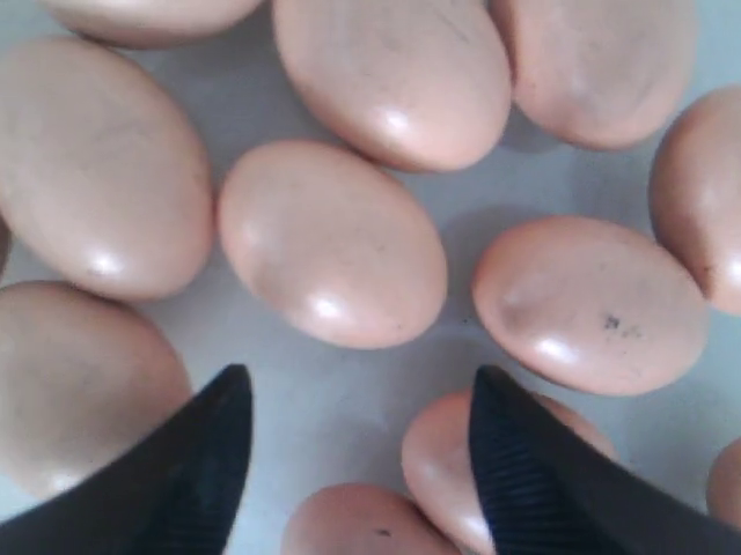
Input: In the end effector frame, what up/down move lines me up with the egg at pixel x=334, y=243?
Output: 0.034 metres up
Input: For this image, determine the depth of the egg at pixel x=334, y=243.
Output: 0.112 metres
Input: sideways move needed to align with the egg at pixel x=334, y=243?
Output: 0.006 metres to the left
